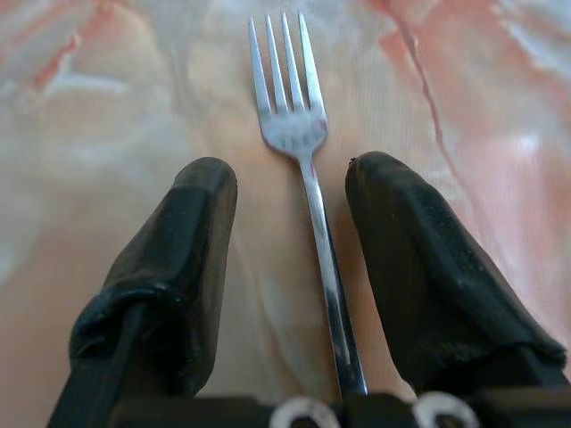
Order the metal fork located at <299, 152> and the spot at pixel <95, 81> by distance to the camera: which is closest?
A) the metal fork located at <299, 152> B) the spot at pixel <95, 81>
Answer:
A
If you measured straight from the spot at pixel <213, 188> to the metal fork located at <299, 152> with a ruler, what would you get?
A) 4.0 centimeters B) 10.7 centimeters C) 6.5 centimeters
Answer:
A
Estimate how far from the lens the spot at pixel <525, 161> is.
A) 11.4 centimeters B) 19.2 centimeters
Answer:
A
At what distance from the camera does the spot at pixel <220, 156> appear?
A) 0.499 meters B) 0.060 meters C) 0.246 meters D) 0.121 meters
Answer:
D
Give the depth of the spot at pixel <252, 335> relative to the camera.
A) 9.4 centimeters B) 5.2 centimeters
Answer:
A
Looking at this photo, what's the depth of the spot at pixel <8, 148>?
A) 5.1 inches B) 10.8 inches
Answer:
A
